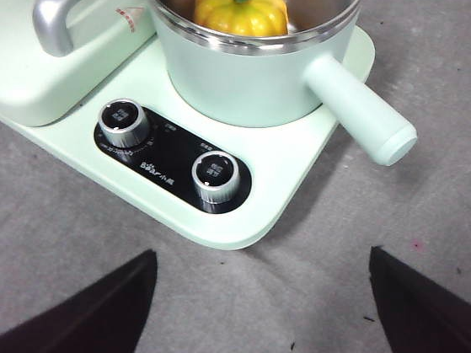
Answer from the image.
From the viewpoint of someone looking back toward the camera, is the lid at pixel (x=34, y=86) right of the handle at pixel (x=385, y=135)? -> yes
Suppose someone mistakenly exchanged the positions of the handle and the lid. Would the lid end up on the left or right of the handle from this camera's view? -> right
